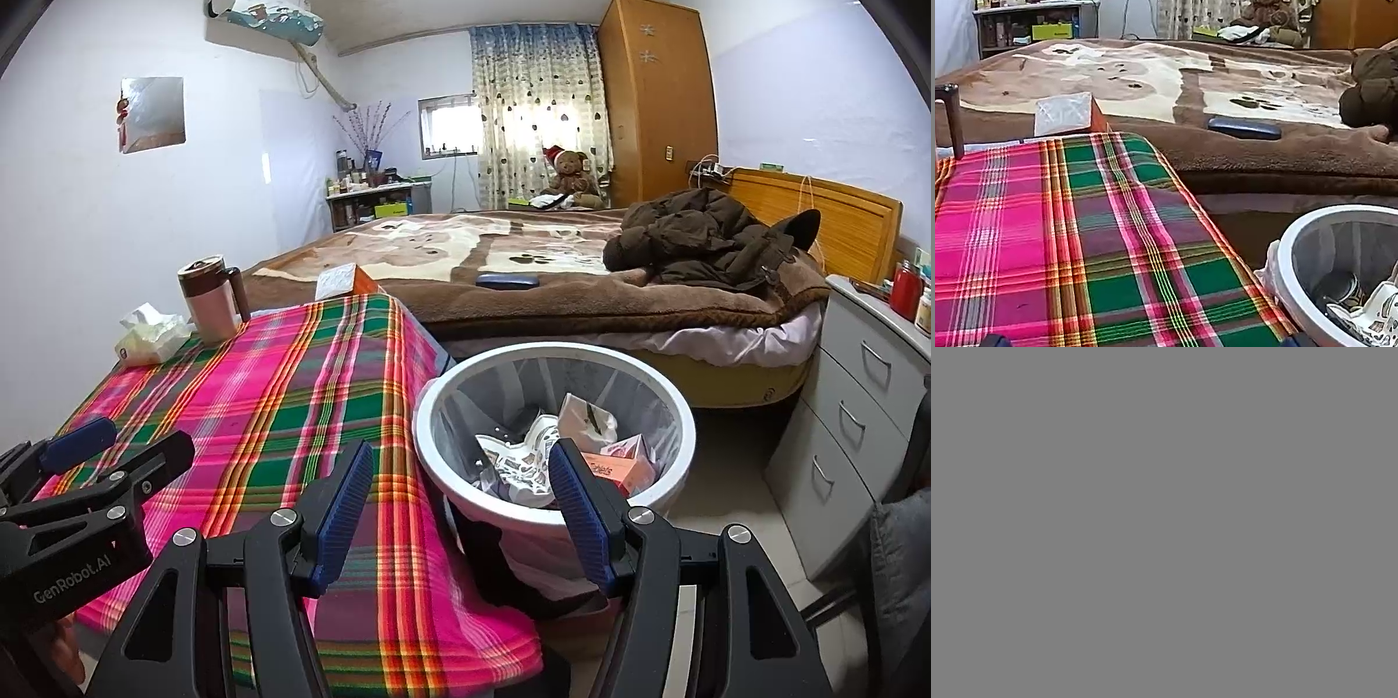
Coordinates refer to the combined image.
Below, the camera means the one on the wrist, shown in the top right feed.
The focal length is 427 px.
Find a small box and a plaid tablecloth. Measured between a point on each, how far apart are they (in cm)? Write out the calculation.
Small box: pixel (1065, 115), depth ≈ 59.6 cm
Plaid tablecloth: pixel (1027, 304), depth ≈ 29.0 cm
Offset across the image ≈ 22.1 cm
Depth offset = 59.6 - 29.0 = 30.6 cm
Distance = √(offset across the image² + depth offset²) = √(22.1² + 30.6²) = 37.7 cm
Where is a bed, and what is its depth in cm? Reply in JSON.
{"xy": [1289, 112], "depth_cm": 97.0}
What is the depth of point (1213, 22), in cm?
248.1
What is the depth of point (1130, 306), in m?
0.291
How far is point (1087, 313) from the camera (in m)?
0.283
